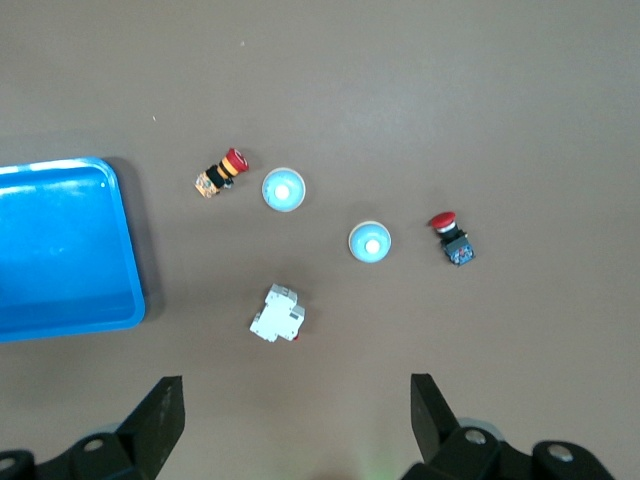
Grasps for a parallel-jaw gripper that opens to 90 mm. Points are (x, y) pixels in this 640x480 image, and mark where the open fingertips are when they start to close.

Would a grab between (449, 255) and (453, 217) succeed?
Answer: No

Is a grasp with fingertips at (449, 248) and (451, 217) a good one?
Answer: No

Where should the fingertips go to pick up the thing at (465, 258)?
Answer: [[433, 245], [469, 228]]

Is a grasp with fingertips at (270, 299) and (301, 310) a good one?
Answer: No

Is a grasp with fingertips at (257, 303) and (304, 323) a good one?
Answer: Yes

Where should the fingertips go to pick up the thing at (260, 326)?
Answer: [[259, 301], [305, 325]]

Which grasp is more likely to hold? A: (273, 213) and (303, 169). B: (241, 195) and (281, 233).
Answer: A

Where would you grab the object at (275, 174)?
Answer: [[266, 167], [302, 210]]

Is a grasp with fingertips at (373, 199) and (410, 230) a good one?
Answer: No

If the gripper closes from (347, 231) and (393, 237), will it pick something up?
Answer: Yes

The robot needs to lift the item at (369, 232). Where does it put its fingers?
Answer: [[345, 253], [392, 227]]

